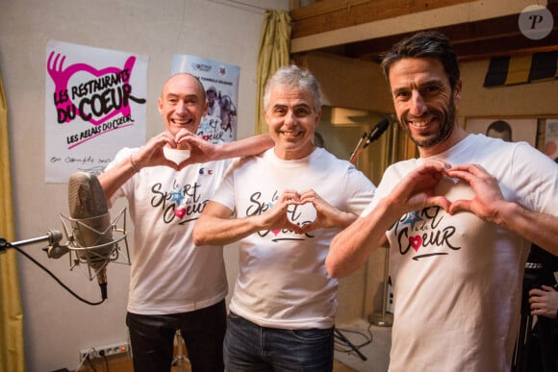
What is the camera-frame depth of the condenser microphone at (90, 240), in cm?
99.3
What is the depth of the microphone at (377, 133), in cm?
248.8
